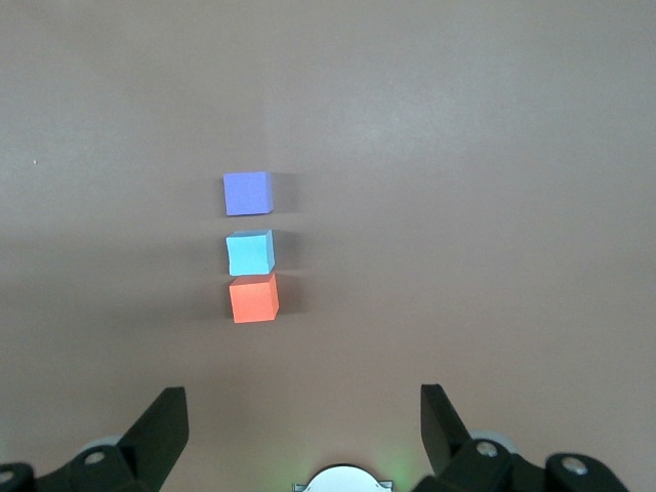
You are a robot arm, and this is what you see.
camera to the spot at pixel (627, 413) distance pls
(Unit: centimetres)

around 70.7 cm

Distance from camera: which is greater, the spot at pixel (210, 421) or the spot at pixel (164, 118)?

the spot at pixel (210, 421)

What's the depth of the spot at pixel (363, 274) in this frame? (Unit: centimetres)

around 66.3 cm

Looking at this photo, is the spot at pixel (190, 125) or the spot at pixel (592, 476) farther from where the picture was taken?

the spot at pixel (190, 125)

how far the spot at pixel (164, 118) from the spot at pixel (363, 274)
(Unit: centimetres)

around 40.2 cm

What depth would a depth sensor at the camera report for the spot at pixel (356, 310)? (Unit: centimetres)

around 67.5 cm

